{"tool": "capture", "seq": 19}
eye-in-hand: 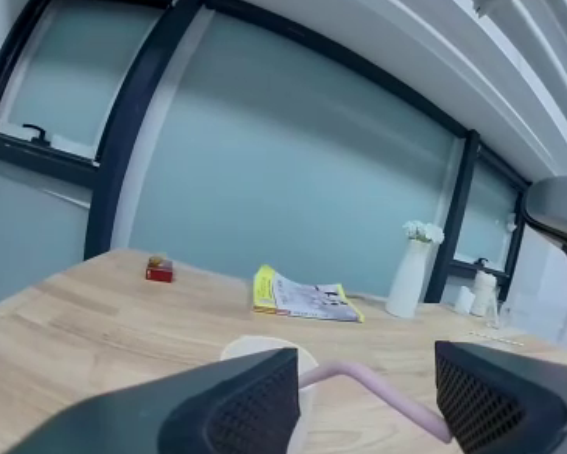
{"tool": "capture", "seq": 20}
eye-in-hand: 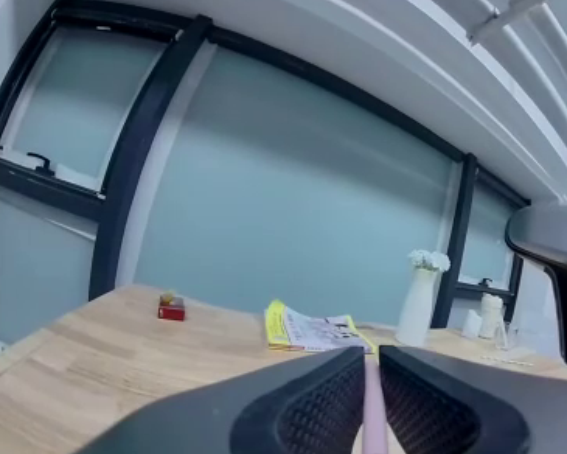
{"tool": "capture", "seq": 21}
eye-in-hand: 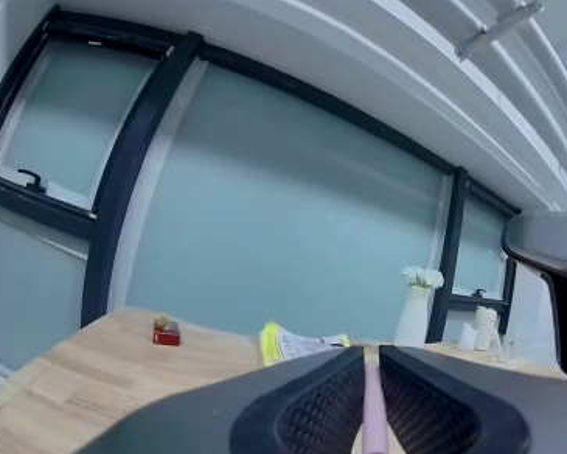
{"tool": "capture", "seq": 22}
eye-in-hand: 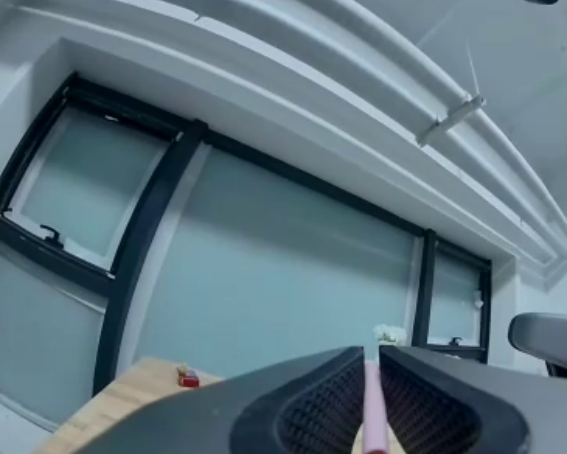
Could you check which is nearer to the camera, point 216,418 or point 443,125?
Point 216,418

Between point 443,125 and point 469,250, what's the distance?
Roughly 1342 mm

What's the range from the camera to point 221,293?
Roughly 1140 mm

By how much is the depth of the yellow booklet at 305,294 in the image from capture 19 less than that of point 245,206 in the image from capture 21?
404 mm

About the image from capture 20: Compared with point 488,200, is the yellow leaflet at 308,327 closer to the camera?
Yes

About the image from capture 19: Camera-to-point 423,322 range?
Roughly 559 mm

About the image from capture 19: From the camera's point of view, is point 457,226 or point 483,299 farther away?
Point 457,226

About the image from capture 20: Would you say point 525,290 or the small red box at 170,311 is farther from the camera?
Point 525,290

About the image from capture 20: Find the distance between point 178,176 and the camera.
Roughly 962 mm

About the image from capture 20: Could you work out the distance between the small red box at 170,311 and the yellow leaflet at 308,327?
Roughly 325 mm

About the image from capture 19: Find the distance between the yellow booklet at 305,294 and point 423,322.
Roughly 352 mm

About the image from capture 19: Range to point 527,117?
Roughly 824 mm

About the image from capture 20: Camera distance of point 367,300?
Roughly 1091 mm

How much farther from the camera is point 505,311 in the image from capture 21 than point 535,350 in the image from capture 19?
885 mm

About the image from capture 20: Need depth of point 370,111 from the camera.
Roughly 1082 mm

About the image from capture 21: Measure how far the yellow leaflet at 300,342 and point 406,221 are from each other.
Roughly 914 mm

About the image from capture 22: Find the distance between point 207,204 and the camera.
Roughly 1228 mm

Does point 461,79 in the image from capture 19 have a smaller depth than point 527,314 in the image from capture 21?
Yes

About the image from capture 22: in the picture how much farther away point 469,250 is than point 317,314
Roughly 368 mm

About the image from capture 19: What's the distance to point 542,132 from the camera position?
Roughly 841 mm

